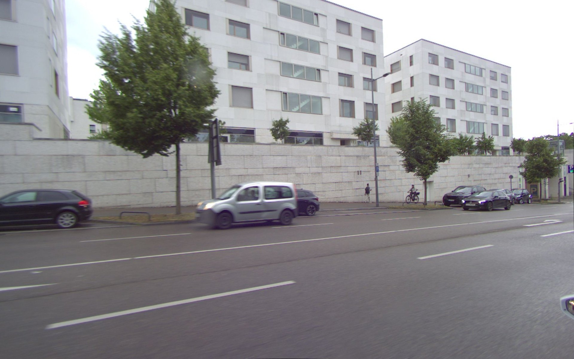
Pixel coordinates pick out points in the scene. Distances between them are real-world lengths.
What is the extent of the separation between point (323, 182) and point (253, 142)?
7.38m

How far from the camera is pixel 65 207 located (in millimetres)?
10917

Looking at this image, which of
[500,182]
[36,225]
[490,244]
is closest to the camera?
[490,244]

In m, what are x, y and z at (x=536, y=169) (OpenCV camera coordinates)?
(28.27, -1.32, 33.67)

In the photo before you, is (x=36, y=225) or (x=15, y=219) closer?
(x=15, y=219)

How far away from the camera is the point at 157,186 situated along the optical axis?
1925cm

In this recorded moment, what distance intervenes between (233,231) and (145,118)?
5878 millimetres

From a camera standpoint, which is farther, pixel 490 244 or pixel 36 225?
pixel 36 225

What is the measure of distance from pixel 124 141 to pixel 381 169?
2410 centimetres

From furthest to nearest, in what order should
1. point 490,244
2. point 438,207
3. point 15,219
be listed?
point 438,207 → point 15,219 → point 490,244

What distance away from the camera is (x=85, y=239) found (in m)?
8.50

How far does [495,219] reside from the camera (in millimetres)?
13776

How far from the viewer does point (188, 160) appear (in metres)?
20.3

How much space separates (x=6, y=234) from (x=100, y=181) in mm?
8971

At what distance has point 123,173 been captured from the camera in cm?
1829

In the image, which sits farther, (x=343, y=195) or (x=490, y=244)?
(x=343, y=195)

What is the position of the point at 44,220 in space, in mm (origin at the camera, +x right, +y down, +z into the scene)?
(-8801, 1352, 10590)

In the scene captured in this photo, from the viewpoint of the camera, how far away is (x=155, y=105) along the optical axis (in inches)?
476

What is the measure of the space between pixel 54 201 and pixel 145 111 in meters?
4.82

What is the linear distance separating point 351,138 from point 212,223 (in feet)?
65.1

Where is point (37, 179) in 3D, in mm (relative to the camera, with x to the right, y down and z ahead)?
(-13860, -146, 16189)

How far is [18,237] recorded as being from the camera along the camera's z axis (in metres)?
8.77

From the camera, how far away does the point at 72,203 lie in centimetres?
1107
